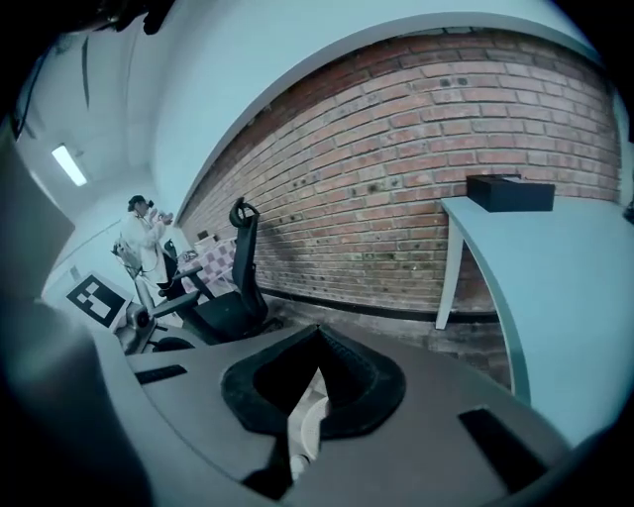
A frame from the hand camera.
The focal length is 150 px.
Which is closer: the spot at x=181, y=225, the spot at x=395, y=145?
The spot at x=395, y=145
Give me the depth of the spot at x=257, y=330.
Approximately 1044 mm
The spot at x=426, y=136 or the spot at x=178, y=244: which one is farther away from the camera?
The spot at x=178, y=244
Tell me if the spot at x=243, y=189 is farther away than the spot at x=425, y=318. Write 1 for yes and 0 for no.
1
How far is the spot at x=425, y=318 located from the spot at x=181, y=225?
Approximately 4071 mm
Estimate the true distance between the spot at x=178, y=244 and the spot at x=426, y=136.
Approximately 4318 mm
